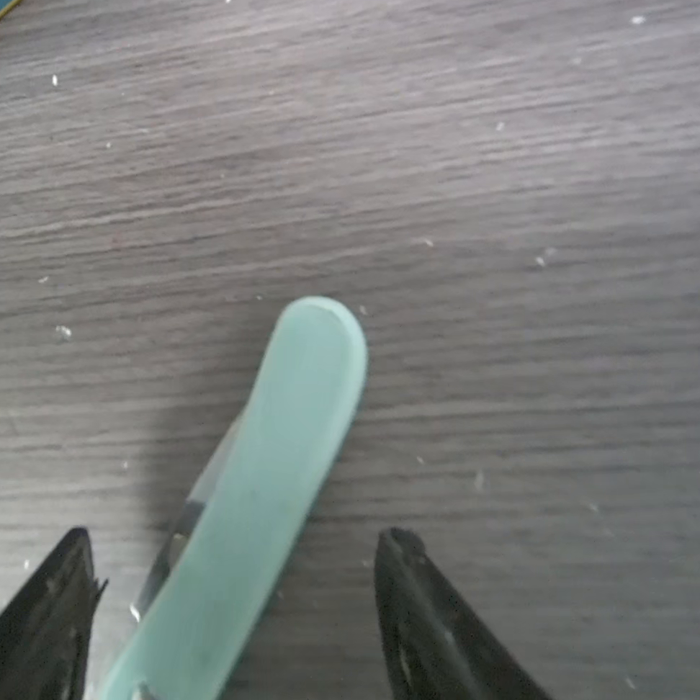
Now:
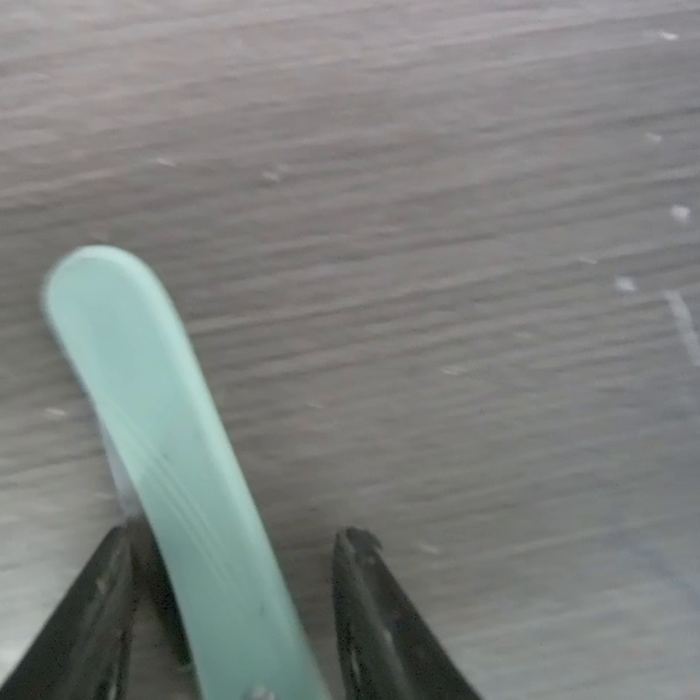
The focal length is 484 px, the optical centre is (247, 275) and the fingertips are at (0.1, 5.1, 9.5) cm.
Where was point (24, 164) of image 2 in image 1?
[290, 238]
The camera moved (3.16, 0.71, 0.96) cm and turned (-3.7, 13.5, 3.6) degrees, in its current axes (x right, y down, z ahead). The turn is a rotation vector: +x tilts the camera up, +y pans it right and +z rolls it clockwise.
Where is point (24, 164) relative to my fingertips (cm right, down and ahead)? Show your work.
Match in image 1: (290, 238)
Lens distortion: small
Without the rotation = (290, 238) rotated by (3.7, -13.5, -3.6) degrees = (172, 207)
Disparity in x = 172 − 24 = 148 px
Pixels from centre = 172 − 247 = -75 px
Depth = (focal length × move right − pixels from centre × move ahead) / disparity = (484 × 3.16 − (-75) × 0.96) / 148 = (1529.44 − (-72)) / 148 = 1601.44 / 148 = 10.8 cm
Right of the camera ≈ -5.0 cm
Down from the camera ≈ -2.3 cm
From the fingertips = (right, down, depth) − fingertips = (-5.0, -2.3, 10.8) − (0.1, 5.1, 9.5) = (-5.1, -7.4, 1.3) cm
Between the fingers? no
